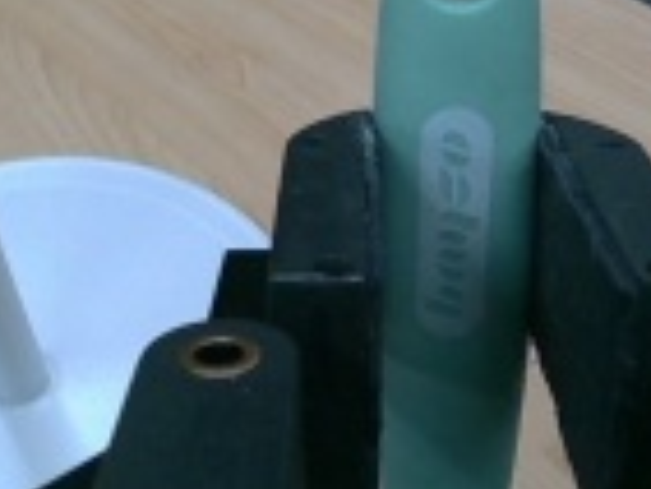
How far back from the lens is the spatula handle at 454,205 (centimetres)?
approx. 10 centimetres

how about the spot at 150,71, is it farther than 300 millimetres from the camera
yes

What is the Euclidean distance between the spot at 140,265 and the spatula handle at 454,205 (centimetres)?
approx. 30 centimetres

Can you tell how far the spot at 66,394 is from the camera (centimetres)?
approx. 35 centimetres

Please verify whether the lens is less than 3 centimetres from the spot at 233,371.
no

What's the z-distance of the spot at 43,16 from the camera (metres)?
approx. 0.48 metres

